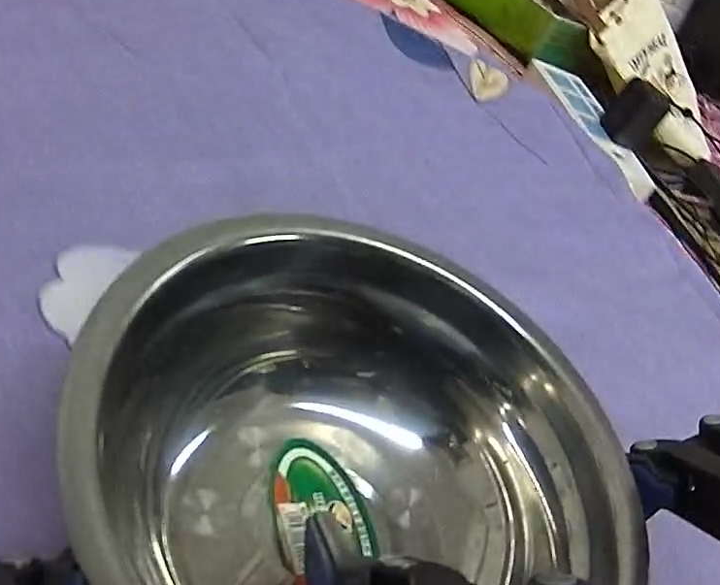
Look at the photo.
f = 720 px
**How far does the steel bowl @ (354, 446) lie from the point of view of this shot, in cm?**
~18.2 cm.

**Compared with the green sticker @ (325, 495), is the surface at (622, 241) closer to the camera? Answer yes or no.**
No.

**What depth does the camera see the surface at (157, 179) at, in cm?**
~26.7 cm.

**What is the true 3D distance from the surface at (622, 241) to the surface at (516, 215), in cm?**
~8.2 cm.

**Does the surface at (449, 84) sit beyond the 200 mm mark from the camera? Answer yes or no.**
Yes.

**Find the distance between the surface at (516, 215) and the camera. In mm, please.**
~364 mm.

